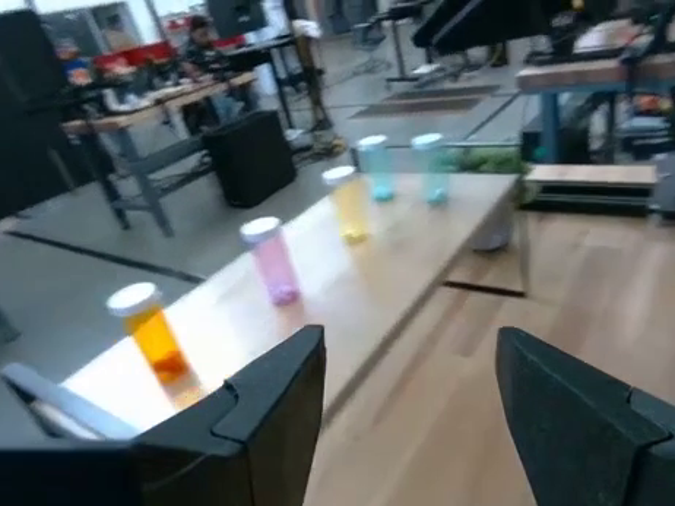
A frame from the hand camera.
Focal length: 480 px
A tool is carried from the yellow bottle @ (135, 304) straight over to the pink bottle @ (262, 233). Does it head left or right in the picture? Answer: right
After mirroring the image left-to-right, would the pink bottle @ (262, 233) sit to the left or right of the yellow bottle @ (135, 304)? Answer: left
